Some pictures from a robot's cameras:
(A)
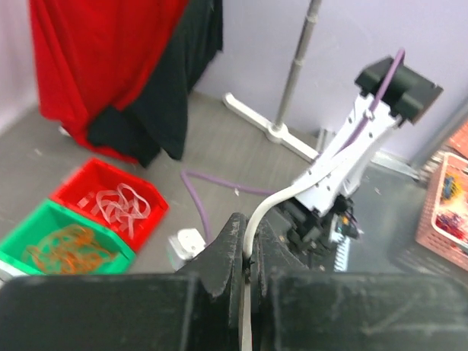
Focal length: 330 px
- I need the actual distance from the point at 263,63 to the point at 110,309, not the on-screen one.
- approx. 91.2 cm
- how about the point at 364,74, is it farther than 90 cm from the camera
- no
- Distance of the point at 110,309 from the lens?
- approx. 3.3 cm
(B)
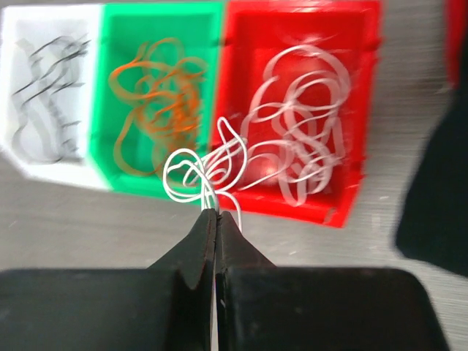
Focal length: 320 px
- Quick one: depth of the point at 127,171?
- approx. 33.4 cm
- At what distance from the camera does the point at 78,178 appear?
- approx. 33.5 cm
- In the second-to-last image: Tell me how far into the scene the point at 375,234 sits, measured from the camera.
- approx. 76.9 cm
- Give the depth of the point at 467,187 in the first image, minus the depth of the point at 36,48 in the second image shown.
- 52.5 cm
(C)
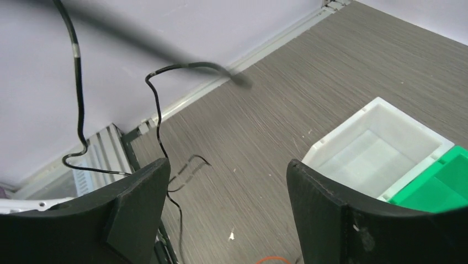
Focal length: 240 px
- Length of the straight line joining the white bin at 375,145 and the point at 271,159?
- approx. 18.5 cm
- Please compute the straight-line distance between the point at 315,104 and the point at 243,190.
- approx. 23.5 cm
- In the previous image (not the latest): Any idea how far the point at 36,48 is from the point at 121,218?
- approx. 21.0 cm
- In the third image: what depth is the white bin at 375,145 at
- approx. 42.2 cm
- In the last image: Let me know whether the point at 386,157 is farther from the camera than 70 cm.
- no
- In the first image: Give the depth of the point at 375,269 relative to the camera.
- approx. 70.8 cm
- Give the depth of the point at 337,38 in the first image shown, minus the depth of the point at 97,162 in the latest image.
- 21.0 cm
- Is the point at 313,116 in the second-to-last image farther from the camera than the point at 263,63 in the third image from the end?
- no
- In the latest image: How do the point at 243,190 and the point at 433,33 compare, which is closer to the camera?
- the point at 243,190
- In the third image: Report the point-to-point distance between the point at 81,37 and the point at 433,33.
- approx. 73.7 cm
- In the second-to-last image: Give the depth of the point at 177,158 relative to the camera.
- approx. 33.9 cm
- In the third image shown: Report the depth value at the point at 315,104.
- approx. 50.0 cm
